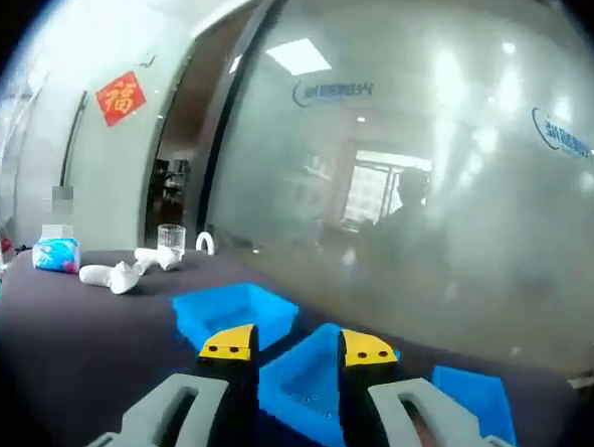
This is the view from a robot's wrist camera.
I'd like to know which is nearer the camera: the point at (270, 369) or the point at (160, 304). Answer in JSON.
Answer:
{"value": "point at (270, 369)"}
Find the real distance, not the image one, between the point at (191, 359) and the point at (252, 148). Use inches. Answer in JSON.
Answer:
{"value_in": 23}
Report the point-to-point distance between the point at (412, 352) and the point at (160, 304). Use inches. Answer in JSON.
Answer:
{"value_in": 18}
